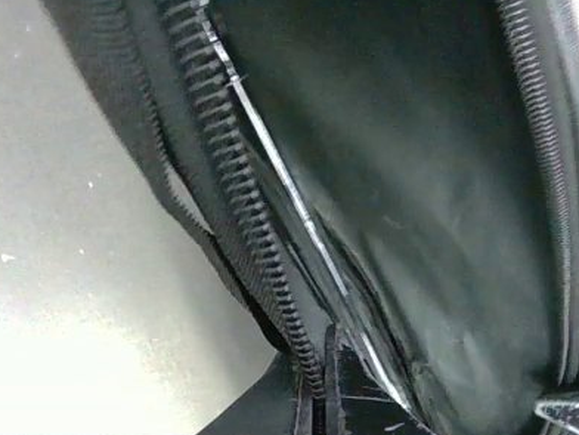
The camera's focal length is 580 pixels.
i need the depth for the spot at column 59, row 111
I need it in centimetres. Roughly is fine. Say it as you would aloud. Twenty-four centimetres
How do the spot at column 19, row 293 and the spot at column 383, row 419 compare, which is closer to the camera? The spot at column 383, row 419
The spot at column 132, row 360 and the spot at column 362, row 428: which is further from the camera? The spot at column 132, row 360
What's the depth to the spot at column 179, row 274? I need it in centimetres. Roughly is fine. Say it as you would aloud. Twenty-six centimetres
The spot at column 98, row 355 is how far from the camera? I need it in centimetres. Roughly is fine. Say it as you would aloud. Twenty-five centimetres
